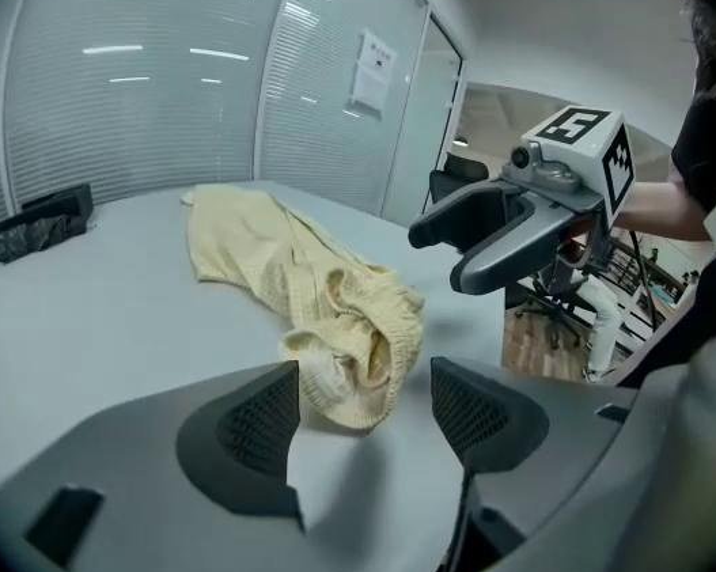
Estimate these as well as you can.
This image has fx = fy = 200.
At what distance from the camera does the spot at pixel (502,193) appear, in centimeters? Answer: 14.6 cm
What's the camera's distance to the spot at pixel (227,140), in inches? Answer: 25.5 in
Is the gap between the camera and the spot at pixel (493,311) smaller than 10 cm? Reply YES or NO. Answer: NO
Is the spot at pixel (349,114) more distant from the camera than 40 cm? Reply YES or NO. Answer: YES
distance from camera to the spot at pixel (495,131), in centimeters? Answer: 314.1 cm
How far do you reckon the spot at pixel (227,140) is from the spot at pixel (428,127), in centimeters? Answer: 173.6 cm
